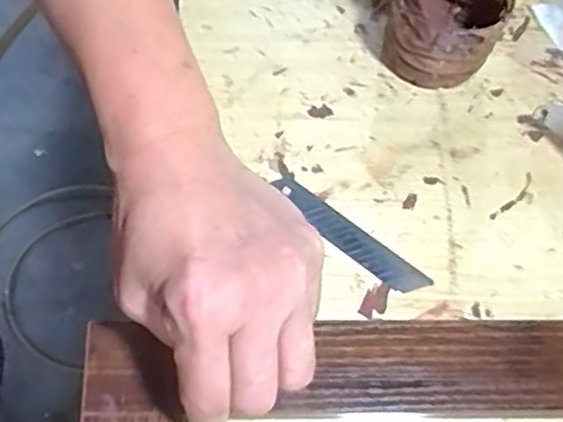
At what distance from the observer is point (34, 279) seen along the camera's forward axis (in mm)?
1293

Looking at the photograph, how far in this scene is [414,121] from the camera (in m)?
0.412

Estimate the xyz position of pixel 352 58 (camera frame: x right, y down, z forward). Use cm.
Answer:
(4.2, -9.4, 43.1)

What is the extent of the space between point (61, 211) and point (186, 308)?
1.185 meters

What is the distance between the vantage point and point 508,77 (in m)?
0.435

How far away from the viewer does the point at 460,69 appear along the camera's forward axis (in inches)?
15.90

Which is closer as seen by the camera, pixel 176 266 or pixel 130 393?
pixel 176 266

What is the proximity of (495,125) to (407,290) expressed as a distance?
0.124m

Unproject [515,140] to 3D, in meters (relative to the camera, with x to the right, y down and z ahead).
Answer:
(0.134, -0.040, 0.415)

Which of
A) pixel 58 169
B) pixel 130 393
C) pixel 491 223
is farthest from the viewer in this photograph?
pixel 58 169

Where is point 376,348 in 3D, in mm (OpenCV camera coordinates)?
(44, 66, 327)

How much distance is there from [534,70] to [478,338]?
0.190m

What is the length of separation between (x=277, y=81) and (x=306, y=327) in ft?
0.632

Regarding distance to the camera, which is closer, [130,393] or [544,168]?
[130,393]

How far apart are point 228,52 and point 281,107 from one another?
53 mm

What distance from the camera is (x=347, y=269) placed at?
0.363m

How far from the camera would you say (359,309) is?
1.162ft

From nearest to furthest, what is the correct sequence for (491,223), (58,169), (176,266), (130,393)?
(176,266), (130,393), (491,223), (58,169)

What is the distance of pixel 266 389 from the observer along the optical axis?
10.34 inches

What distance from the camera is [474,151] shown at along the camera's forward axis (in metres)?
0.408

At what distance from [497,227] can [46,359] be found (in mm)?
1000

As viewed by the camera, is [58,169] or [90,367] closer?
[90,367]

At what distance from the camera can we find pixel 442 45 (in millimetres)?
389
